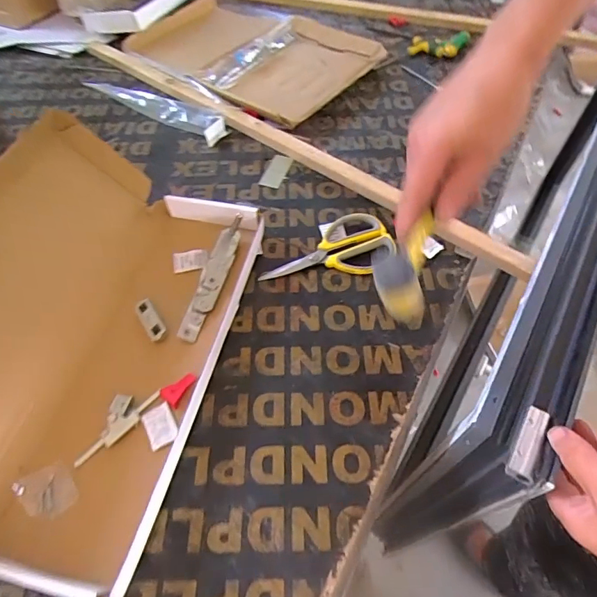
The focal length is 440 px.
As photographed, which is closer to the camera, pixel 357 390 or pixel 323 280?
pixel 357 390

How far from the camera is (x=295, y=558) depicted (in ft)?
1.193

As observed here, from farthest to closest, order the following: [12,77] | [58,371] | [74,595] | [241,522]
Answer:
[12,77] → [58,371] → [241,522] → [74,595]

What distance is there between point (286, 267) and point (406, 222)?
22.0cm

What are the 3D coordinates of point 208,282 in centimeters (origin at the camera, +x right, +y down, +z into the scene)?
(-10.2, -1.9, 50.4)

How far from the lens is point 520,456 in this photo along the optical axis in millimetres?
339

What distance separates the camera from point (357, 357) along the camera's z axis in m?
0.465

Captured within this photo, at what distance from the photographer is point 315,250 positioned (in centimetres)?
54.6

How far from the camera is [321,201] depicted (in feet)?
2.008

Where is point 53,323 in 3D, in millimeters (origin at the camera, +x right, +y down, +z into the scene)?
(-267, 27, 483)

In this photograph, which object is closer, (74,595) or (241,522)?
(74,595)

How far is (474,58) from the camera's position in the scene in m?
0.312

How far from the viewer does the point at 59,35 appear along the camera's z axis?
871mm

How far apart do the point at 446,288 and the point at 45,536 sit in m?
0.465

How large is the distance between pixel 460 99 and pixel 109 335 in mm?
423

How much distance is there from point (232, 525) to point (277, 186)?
438 millimetres

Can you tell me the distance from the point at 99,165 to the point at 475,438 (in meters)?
0.510

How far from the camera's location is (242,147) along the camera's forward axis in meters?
0.683

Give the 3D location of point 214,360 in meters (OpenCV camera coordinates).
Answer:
(-0.088, 0.065, 0.465)

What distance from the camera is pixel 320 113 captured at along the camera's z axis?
72.7 cm

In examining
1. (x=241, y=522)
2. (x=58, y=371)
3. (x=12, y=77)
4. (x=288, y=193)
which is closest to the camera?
(x=241, y=522)

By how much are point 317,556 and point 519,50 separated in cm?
40.4

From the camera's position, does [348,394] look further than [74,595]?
Yes
